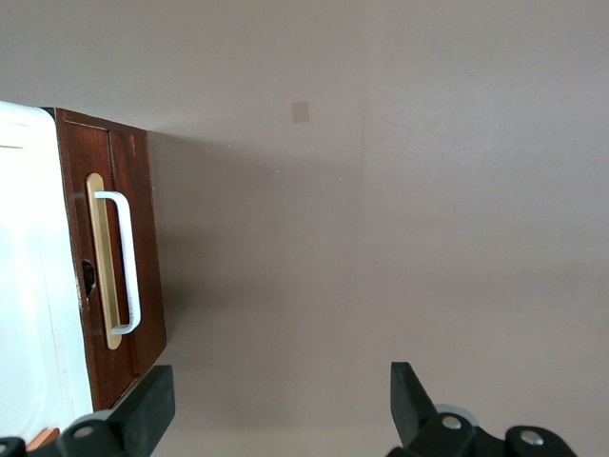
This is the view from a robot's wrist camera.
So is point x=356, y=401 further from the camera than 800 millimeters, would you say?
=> No
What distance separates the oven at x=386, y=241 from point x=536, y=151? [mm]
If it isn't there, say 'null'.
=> null
